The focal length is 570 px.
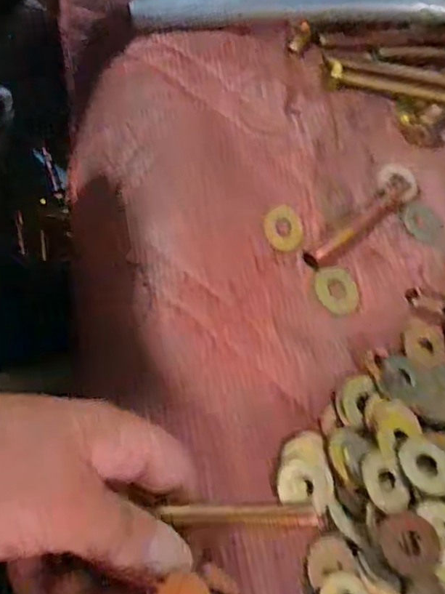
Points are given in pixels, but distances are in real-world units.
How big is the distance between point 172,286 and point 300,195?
93mm

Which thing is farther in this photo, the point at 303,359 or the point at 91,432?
the point at 303,359

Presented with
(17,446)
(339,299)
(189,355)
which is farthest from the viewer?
(339,299)

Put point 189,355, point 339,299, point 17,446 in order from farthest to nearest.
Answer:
point 339,299, point 189,355, point 17,446

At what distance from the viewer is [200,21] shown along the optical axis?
323mm

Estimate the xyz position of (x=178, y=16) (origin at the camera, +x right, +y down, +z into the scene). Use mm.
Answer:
(-26, -173, 321)

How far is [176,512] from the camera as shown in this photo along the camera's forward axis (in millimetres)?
238

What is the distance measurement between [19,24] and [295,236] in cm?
52.6

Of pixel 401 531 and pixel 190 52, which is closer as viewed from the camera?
pixel 401 531

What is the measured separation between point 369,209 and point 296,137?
0.191ft

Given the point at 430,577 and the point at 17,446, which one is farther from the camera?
the point at 430,577

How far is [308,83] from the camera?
34.2 centimetres

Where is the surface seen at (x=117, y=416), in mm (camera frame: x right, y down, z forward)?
(-43, 44, 232)

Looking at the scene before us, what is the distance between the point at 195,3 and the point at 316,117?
10.1 centimetres

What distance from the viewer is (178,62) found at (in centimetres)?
32.8

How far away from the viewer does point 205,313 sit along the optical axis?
0.293 meters

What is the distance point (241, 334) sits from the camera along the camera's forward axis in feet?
0.966

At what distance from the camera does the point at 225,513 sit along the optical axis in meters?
0.240

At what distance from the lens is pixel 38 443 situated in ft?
0.665

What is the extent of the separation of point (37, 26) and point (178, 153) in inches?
18.03

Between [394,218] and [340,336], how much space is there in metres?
0.079

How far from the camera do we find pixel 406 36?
14.11 inches

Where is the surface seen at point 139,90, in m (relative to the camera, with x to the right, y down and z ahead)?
(-0.051, -0.128, 0.329)
